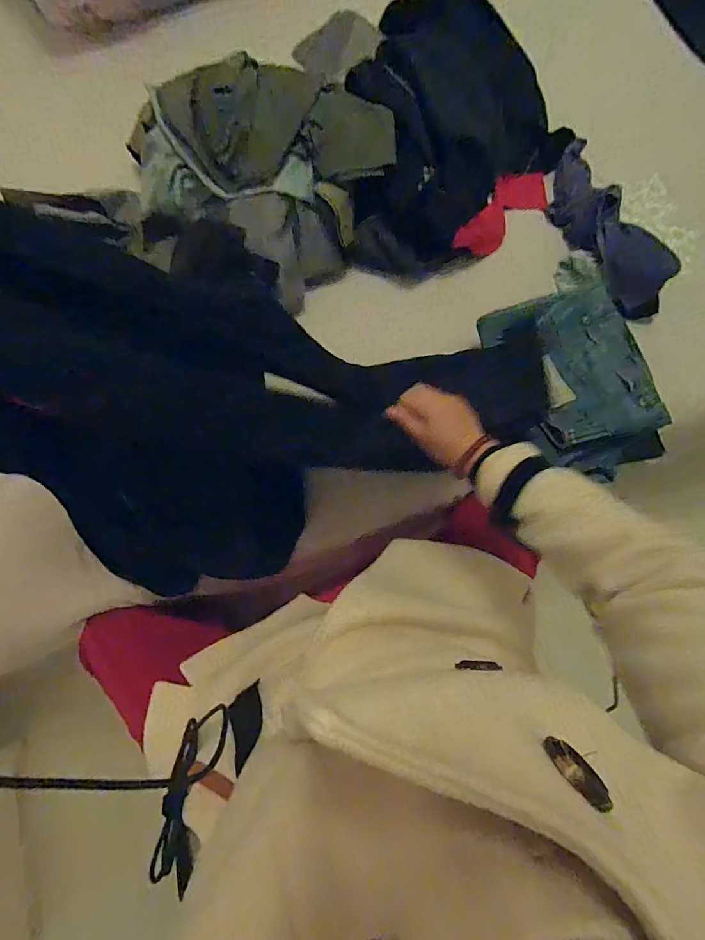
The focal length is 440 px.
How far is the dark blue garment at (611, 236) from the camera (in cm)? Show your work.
Edge pixels: (554, 171), (659, 304)
Real span ≈ 30.2 cm
Apparent span = √((659 − 554)² + (304 − 171)²) = 169 px
Depth = focal length × real span ÷ apparent span = 440 × 30.2 ÷ 169 = 78.6 cm
